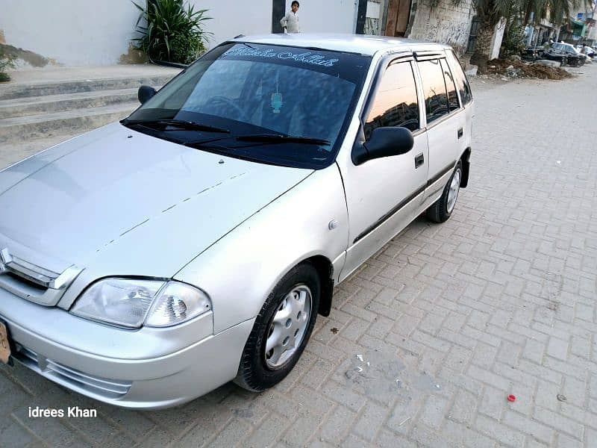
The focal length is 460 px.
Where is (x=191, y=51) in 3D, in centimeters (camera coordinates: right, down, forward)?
(-222, -358, 951)

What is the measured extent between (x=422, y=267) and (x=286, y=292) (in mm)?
2045

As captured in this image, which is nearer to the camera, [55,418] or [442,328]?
[55,418]

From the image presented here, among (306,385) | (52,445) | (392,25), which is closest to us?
(52,445)

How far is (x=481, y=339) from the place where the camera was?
10.1 ft

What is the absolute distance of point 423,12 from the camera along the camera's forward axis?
68.0 ft

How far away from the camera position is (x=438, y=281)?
12.4ft

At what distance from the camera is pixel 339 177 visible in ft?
8.44

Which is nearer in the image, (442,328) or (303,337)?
(303,337)

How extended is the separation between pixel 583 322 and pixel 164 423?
116 inches

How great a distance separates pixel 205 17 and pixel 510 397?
9989 mm

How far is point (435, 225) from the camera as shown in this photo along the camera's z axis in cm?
485

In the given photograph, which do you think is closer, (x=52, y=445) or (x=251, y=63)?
(x=52, y=445)

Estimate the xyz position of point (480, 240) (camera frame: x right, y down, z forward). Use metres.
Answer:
(1.82, 0.17, 4.56)

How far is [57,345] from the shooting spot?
1.82 metres

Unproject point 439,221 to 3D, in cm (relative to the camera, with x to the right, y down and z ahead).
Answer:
(148, -3, 481)

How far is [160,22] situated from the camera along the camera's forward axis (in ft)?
29.4

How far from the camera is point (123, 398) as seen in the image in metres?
1.88

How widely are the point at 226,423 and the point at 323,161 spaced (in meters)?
1.46

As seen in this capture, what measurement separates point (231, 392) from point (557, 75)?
27236mm

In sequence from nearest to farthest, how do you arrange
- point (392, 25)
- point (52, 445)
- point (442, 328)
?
point (52, 445) → point (442, 328) → point (392, 25)

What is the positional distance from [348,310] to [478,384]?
3.18 ft

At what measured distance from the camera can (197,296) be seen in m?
1.86
